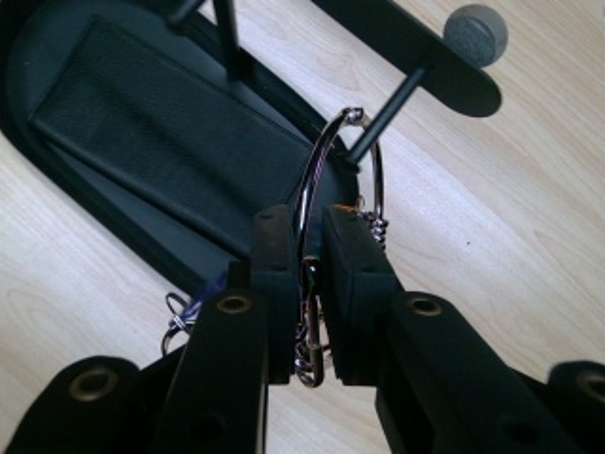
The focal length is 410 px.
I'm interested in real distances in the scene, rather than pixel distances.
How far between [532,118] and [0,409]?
459mm

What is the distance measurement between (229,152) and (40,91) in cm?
15.1

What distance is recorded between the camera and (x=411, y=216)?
31.8cm

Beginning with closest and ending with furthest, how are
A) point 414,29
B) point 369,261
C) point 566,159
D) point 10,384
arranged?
point 369,261, point 414,29, point 10,384, point 566,159

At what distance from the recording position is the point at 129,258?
299mm

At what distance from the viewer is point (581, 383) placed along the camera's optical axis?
0.060m

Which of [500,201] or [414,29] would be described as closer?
[414,29]

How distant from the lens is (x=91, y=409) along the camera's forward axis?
0.164 ft

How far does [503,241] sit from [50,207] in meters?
0.345

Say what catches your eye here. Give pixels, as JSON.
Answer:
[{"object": "thin metal key ring", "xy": [345, 171]}]

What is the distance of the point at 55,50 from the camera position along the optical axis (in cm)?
29.8

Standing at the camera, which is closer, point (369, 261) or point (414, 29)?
point (369, 261)

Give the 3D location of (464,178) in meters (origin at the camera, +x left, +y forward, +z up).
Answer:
(-0.122, 0.323, 0.037)

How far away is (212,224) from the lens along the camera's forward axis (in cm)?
29.7

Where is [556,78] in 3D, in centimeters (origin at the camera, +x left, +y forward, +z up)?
(-19.5, 33.0, 11.5)

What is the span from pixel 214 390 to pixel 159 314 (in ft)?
0.882

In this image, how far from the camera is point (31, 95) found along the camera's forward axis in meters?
0.294

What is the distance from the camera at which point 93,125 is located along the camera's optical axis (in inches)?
11.48
